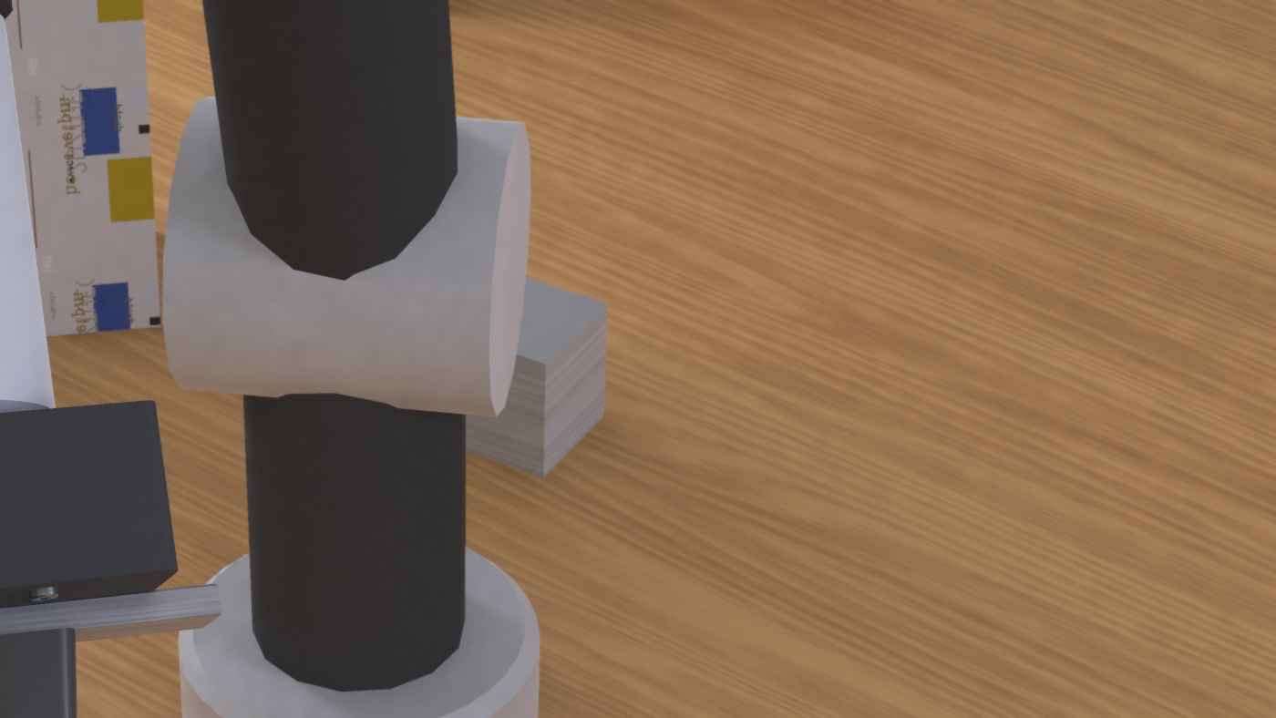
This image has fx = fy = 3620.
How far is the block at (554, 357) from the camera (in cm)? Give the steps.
Real span ≈ 5.6 cm
Edge pixels: (516, 467), (577, 293)
Span in the image = sqrt((577 - 516)^2 + (467 - 293)^2) = 184 px
Depth = focal length * real span / span in the image = 3620 * 5.6 / 184 = 110.2 cm
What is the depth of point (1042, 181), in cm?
124.3
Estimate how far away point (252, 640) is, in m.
0.97
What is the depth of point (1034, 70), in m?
1.31
